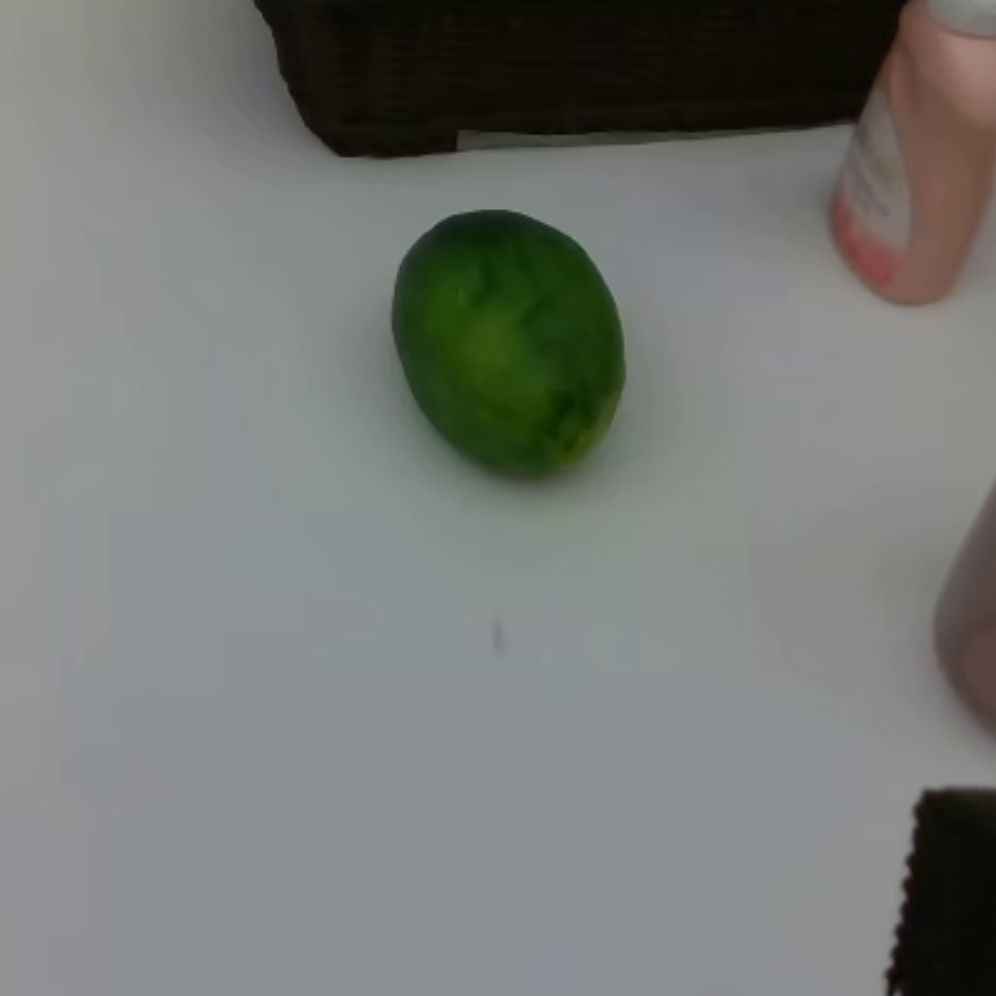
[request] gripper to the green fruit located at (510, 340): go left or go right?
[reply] right
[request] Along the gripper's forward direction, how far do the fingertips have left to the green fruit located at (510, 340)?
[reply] approx. 30.0 cm
